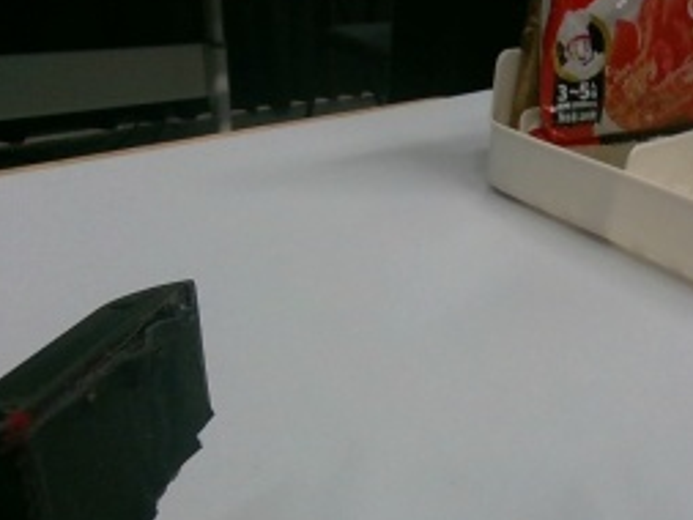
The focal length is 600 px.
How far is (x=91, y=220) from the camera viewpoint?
35.9 cm

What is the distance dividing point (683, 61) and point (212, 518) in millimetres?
368

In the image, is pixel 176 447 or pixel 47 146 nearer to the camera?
pixel 176 447

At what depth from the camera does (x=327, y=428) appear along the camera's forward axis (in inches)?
8.83

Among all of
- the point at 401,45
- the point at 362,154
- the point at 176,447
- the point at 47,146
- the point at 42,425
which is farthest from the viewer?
the point at 47,146

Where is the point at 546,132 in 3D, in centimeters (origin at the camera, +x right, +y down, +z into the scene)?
(12.8, -8.2, 37.2)

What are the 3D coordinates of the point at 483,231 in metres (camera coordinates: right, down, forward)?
(0.086, -0.018, 0.367)

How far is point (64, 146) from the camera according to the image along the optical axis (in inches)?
80.27

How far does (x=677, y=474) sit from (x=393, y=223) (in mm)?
219

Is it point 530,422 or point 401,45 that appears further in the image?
point 401,45

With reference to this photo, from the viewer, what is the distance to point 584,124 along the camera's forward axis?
363 mm

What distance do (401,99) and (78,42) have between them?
37.77 inches

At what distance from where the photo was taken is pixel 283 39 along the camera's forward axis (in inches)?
92.47

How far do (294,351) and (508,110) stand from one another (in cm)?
24.1

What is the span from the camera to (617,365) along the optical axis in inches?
10.17

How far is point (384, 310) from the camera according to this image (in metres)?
0.291

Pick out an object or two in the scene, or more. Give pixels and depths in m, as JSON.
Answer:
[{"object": "packet", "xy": [642, 42], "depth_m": 0.347}]

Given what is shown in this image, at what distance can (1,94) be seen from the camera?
157.7 centimetres
